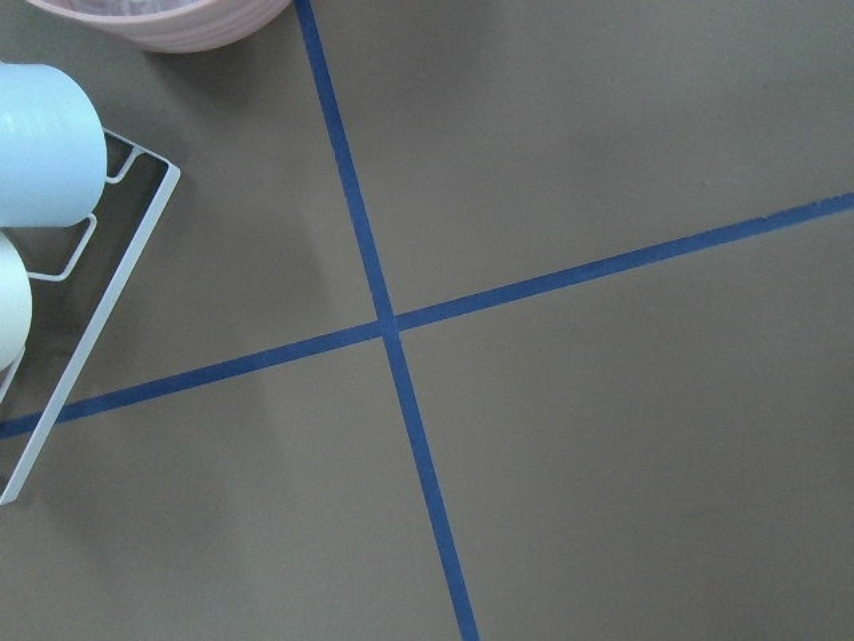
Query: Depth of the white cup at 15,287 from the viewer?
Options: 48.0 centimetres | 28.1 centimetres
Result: 28.1 centimetres
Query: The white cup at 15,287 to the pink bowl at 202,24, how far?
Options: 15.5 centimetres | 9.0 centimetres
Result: 15.5 centimetres
